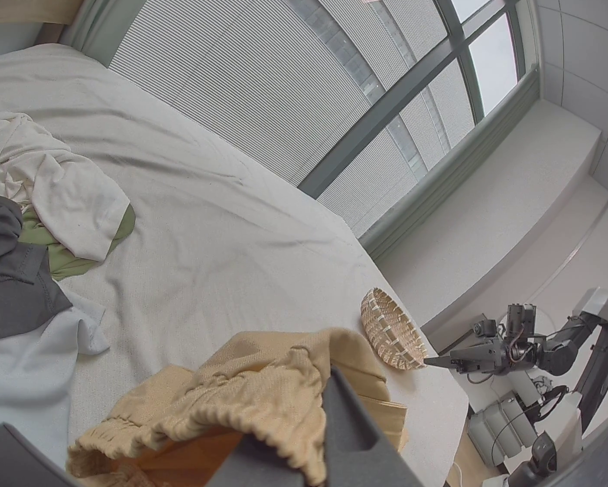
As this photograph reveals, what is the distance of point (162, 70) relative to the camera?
0.766m

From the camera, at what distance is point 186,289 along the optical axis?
296 millimetres

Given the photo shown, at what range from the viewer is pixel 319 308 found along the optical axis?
1.678 feet

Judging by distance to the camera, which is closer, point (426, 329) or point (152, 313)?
point (152, 313)

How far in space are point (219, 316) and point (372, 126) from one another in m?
1.418

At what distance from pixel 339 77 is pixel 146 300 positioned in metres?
1.420

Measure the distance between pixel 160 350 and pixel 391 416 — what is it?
23.5 centimetres

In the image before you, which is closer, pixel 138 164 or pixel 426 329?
pixel 138 164

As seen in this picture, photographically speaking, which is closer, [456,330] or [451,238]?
[451,238]

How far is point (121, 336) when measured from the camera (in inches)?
7.30

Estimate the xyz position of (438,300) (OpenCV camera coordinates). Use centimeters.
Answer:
(115.9, 48.9, 172.2)

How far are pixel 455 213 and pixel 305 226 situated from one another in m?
1.683

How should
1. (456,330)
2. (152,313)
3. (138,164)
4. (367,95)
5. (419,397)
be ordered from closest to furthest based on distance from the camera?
(152,313) → (138,164) → (419,397) → (367,95) → (456,330)

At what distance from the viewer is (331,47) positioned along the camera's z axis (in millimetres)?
984

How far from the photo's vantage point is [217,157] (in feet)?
2.487

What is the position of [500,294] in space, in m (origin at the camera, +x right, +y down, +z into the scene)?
(2.051, 0.521, 1.835)

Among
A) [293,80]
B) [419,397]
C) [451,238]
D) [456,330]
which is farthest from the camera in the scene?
[456,330]

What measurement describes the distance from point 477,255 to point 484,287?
66.3cm

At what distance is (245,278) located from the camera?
15.97 inches

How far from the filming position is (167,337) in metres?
0.226

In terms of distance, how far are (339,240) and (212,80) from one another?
1.023m

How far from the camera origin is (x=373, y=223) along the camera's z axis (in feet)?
6.275

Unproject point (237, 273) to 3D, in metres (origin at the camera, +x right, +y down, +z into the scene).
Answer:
(-0.122, 0.055, 0.401)
